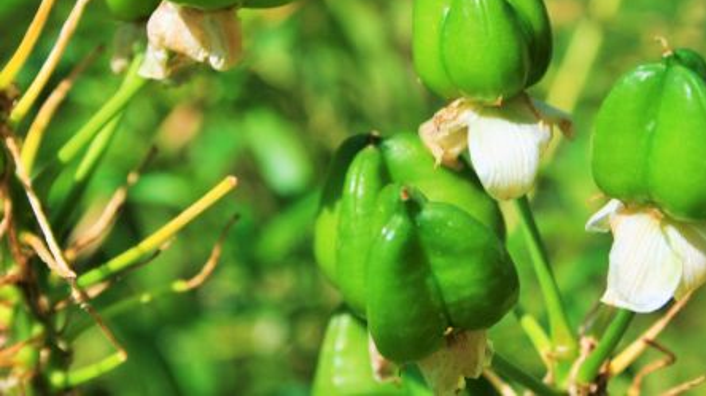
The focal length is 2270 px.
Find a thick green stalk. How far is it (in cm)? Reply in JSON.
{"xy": [547, 285], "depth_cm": 15.6}
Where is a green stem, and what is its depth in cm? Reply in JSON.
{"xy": [156, 237], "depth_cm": 15.4}
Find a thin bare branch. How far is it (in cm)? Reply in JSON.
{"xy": [56, 51], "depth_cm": 15.6}
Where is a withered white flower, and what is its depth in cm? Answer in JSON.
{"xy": [663, 253], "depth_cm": 15.0}
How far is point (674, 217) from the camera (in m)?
0.15
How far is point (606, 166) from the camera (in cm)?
14.9
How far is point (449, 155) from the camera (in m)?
0.15
